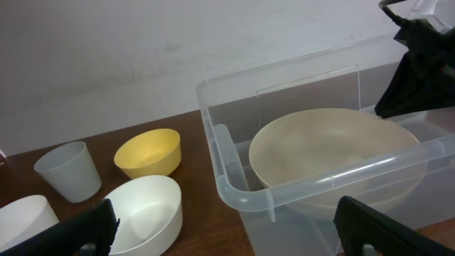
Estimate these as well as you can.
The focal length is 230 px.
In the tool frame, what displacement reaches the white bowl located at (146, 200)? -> 121 millimetres to the left, 172 millimetres down, 187 millimetres forward
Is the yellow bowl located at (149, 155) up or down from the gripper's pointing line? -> down
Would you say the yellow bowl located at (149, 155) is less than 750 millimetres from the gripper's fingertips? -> yes
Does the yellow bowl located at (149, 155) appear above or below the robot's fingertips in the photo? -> above
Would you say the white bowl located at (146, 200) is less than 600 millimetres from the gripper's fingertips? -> yes
